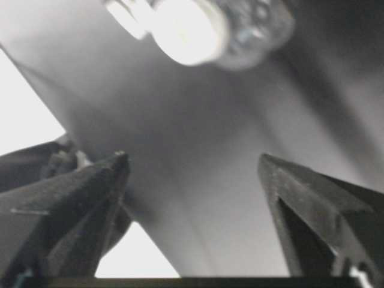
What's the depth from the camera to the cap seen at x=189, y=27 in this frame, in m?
Roughly 0.199 m.

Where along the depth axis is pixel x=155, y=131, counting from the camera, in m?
Roughly 0.459 m.

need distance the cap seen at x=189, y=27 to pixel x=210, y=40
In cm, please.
Roughly 1.3 cm.

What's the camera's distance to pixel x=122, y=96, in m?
I'd estimate 0.460 m.

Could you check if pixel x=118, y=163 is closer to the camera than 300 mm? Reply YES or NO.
YES

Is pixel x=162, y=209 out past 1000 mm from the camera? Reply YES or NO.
NO

